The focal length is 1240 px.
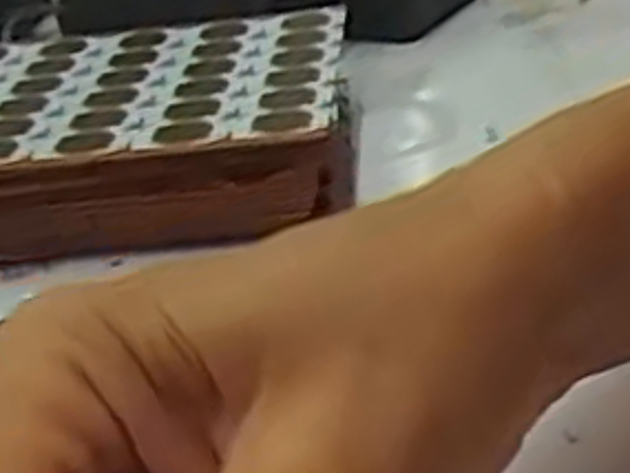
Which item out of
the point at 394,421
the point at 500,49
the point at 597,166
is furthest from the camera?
the point at 500,49

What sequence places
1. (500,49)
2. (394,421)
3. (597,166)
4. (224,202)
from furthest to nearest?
(500,49), (224,202), (597,166), (394,421)

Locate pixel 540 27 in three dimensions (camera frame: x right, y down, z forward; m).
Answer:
(0.093, -0.086, 0.510)

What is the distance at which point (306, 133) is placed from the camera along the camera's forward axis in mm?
363

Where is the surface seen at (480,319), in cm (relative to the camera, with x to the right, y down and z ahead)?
(2.7, 1.3, 20.1)

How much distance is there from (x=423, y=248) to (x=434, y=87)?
11.10 inches

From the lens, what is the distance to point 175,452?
0.190 m

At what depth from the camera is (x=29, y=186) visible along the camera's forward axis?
0.371 metres

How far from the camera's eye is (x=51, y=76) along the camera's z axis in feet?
1.418

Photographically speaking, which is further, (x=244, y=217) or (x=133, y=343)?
(x=244, y=217)

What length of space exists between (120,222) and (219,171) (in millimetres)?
35

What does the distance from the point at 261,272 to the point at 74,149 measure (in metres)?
0.187

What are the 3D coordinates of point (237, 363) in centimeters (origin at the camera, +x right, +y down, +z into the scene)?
(-1.2, 1.9, 19.0)

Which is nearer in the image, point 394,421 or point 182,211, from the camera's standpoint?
point 394,421

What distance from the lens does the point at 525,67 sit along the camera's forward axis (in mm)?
490

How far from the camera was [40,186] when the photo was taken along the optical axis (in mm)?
371

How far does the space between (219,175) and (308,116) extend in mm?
32

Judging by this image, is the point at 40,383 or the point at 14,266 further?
the point at 14,266

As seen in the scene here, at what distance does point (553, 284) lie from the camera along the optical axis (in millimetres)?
218

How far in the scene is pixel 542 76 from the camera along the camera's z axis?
486 millimetres

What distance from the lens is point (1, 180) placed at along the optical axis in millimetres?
373

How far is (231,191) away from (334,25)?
0.095 meters

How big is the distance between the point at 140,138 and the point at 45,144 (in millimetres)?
30
